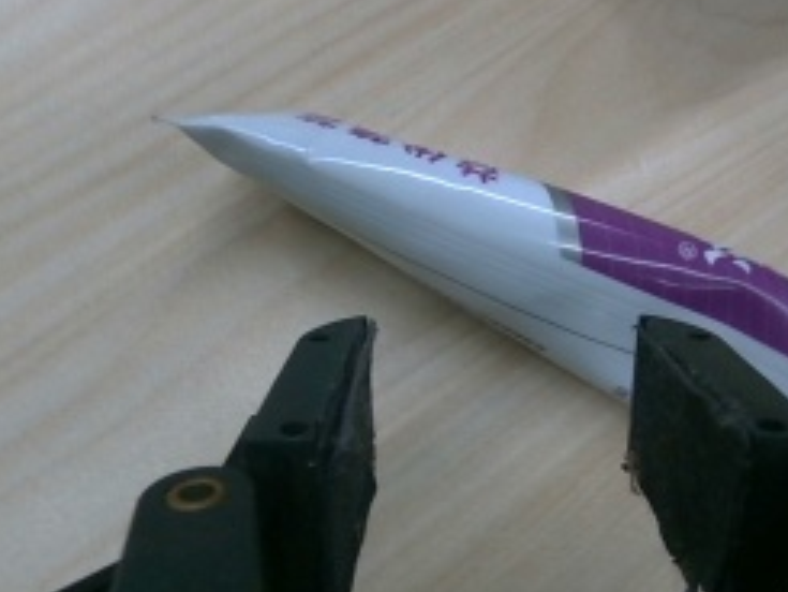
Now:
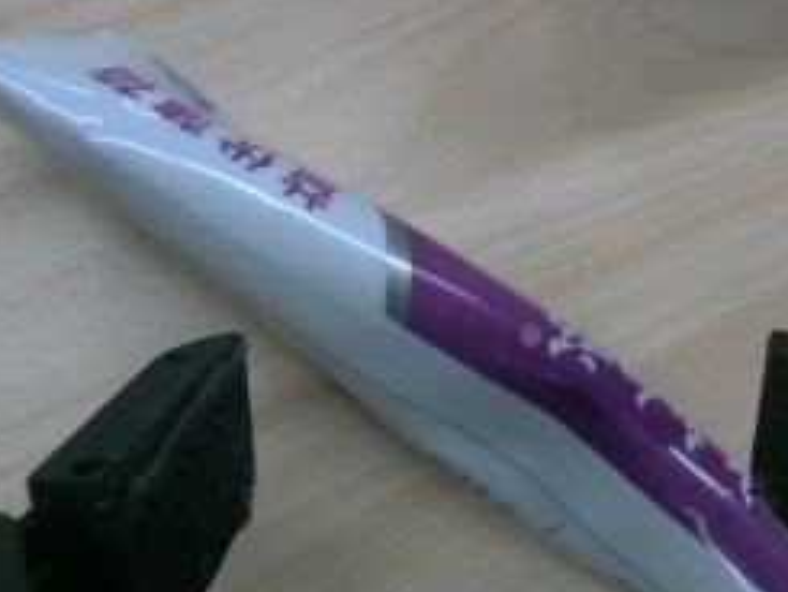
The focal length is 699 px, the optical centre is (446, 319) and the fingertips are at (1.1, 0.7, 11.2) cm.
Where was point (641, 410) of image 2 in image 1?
out of view
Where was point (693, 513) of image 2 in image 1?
out of view
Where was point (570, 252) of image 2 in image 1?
[690, 210]
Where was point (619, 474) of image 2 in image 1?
out of view
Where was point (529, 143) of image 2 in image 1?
[630, 128]
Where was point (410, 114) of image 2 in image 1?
[524, 127]
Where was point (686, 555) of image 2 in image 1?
out of view
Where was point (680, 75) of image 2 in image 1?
[744, 48]
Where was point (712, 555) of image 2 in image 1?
out of view
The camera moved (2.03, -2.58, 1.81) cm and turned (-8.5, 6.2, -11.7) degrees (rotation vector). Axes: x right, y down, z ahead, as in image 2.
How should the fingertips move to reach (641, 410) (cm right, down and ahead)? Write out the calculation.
In image 1: out of view, so can't triangulate
Depth ≈ 11.9 cm
Right of the camera = (x - centre x) * depth / focal length = (641 - 446) * 11.9 / 699 = 3.3 cm
Down from the camera = (y - centre y) * depth / focal length = (410 - 319) * 11.9 / 699 = 1.5 cm
From the fingertips = (right, down, depth) - fingertips = (3.3, 1.5, 11.9) - (1.1, 0.7, 11.2) = (2.2, 0.8, 0.7) cm
Between the fingers? maybe
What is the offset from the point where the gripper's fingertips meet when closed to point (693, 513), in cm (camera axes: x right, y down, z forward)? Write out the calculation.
In image 1: out of view, so can't triangulate
Depth ≈ 12.2 cm
Right of the camera = (x - centre x) * depth / focal length = (693 - 446) * 12.2 / 699 = 4.3 cm
Down from the camera = (y - centre y) * depth / focal length = (513 - 319) * 12.2 / 699 = 3.4 cm
From the fingertips = (right, down, depth) - fingertips = (4.3, 3.4, 12.2) - (1.1, 0.7, 11.2) = (3.2, 2.7, 1.0) cm
Between the fingers? no
